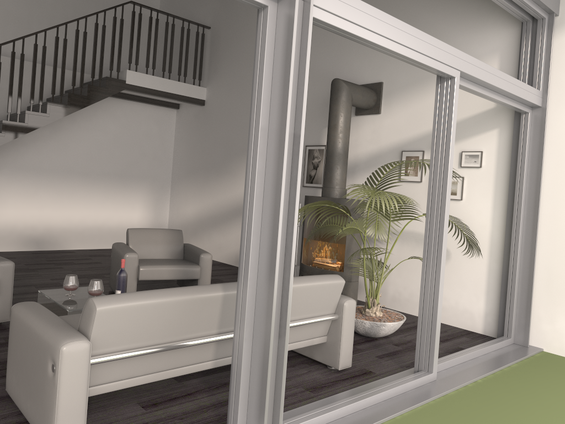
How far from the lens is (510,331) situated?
14.9 ft

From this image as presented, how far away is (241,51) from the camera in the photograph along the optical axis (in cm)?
805

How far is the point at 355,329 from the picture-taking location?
4462mm

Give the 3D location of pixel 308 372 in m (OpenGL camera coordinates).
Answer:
(0.19, -1.28, -3.49)

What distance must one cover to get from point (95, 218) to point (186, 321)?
21.4 feet

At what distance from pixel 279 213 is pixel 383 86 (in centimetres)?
406

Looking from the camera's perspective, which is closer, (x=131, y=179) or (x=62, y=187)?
(x=62, y=187)

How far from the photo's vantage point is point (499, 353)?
4229mm

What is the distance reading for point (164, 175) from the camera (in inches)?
371

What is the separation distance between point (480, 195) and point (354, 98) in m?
1.78

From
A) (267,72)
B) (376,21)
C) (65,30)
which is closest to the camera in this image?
(267,72)

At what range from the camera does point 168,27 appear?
27.0 ft

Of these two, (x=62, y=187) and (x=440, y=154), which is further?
(x=62, y=187)

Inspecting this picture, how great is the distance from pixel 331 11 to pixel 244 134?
17.8 feet

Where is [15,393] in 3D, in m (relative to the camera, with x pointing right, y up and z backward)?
(-1.42, -1.06, -2.59)

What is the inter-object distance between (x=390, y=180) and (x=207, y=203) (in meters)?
4.83

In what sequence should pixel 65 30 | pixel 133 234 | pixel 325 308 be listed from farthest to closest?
pixel 65 30, pixel 133 234, pixel 325 308

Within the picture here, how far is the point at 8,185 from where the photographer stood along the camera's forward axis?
25.0ft

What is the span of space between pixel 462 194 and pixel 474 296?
1.04m

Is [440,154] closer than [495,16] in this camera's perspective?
Yes

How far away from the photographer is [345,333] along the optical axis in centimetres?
350

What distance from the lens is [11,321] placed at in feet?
8.94

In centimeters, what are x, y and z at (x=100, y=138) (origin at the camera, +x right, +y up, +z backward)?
(-318, 96, -854)
